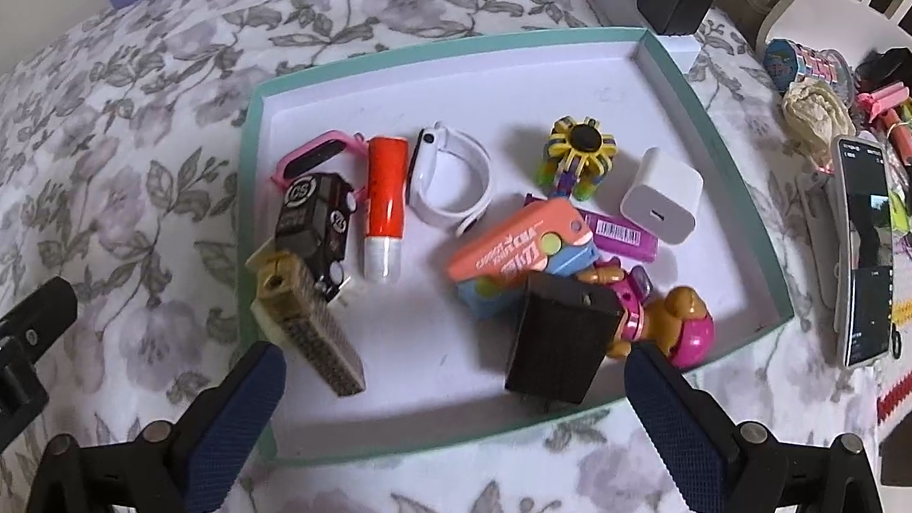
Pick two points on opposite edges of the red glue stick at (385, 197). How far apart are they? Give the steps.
Physical span ~ 7.4 cm
Edges: (382, 280), (388, 137)
Span in the image = sqrt((388 - 382)**2 + (280 - 137)**2) = 143 px
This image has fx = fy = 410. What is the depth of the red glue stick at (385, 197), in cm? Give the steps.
Distance from the camera = focal length * physical span / span in the image = 410 * 7.4 / 143 = 21.2 cm
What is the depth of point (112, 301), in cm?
21.4
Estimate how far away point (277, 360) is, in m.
0.10
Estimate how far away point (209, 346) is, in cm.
20.4
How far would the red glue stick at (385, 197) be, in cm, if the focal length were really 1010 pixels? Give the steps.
Distance from the camera = focal length * physical span / span in the image = 1010 * 7.4 / 143 = 52.3 cm
